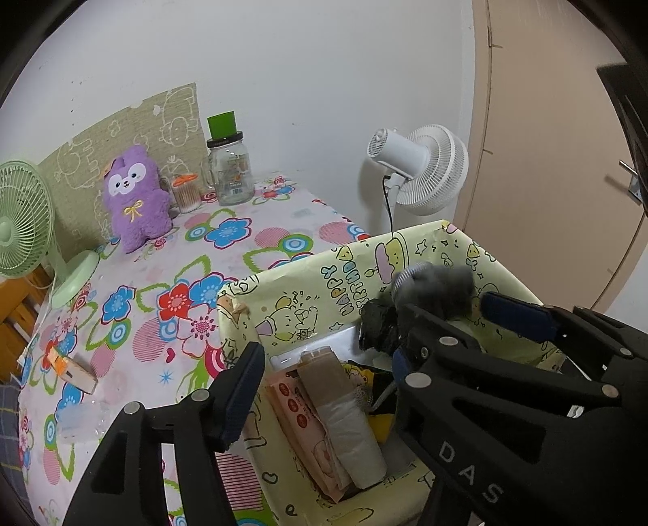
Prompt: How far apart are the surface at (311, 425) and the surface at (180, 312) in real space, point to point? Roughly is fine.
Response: 22 centimetres

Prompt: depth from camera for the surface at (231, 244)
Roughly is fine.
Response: 36 centimetres

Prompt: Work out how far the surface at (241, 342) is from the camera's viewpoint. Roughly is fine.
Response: 14 centimetres

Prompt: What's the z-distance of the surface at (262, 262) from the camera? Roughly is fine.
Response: 32 centimetres

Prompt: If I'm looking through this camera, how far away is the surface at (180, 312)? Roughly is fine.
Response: 27 centimetres

